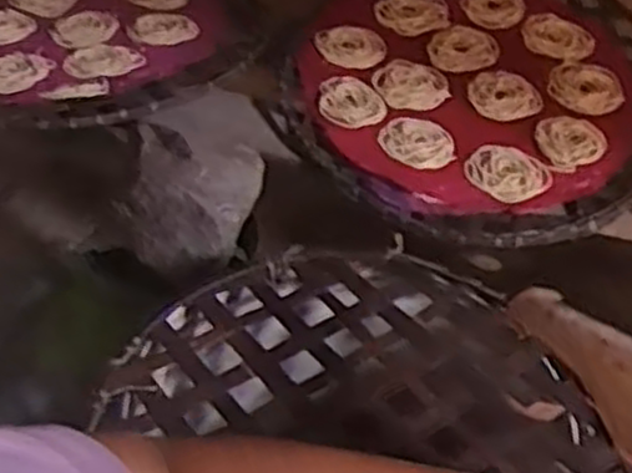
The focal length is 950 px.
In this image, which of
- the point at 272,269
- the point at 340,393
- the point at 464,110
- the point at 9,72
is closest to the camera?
the point at 340,393

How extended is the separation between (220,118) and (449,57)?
0.837ft

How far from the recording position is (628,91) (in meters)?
0.985

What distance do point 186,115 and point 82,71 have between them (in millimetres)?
107

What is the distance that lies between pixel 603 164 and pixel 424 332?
12.61 inches

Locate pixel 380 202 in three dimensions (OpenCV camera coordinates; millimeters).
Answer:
(60, -32, 880)

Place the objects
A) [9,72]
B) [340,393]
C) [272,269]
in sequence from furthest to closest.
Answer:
1. [9,72]
2. [272,269]
3. [340,393]

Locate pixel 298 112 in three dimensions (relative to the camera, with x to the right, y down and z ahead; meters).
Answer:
(-0.017, -0.125, 0.950)

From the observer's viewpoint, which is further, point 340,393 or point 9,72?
point 9,72

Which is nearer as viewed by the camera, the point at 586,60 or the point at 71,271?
the point at 71,271

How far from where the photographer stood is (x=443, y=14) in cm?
104.1

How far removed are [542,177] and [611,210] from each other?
70 millimetres

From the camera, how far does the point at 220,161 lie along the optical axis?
2.660 ft

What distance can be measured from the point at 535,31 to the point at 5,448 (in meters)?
0.827

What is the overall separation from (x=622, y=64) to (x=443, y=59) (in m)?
0.192

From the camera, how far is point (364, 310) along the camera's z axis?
2.351 ft

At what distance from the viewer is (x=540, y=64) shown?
3.289 ft

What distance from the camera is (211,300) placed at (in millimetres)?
706

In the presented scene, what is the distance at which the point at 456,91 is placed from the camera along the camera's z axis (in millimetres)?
981

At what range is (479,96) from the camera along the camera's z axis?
0.973 metres

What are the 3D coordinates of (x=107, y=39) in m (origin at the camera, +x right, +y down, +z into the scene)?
(-0.208, -0.198, 0.944)

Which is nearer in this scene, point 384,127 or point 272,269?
point 272,269

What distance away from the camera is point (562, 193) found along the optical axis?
0.888 m
